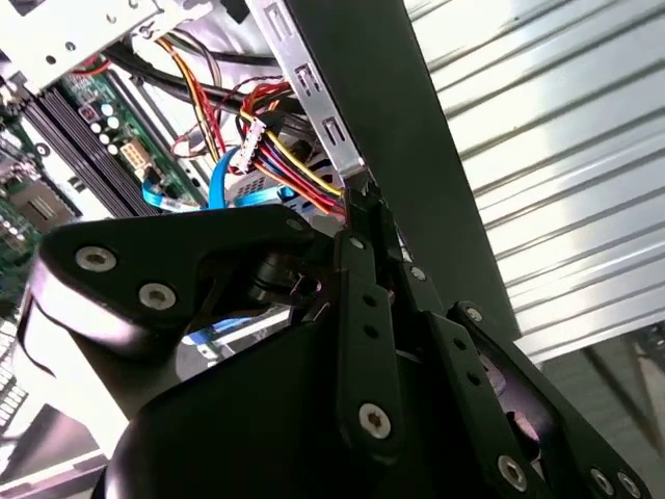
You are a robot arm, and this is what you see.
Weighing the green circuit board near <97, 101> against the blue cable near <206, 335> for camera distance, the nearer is the blue cable.
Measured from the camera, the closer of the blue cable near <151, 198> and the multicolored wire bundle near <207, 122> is the multicolored wire bundle.
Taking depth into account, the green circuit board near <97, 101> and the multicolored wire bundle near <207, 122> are 11 centimetres apart.
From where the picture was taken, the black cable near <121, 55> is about 24 centimetres away.
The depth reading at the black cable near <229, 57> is 30 centimetres.
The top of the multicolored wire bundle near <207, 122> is 8 centimetres above the table.
